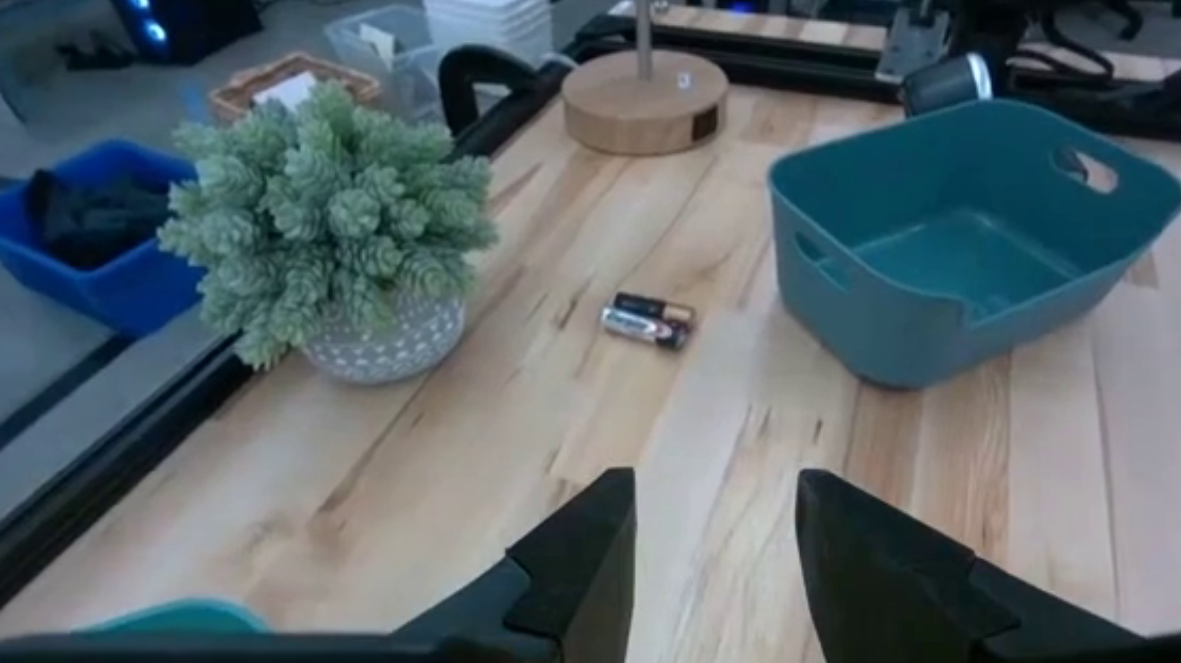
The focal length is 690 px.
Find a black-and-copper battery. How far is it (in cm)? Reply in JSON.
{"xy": [642, 327], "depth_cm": 39.6}
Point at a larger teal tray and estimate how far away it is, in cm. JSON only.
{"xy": [956, 246], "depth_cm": 45.4}
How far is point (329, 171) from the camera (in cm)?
28.8
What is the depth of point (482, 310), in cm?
42.4
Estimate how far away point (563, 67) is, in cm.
63.9
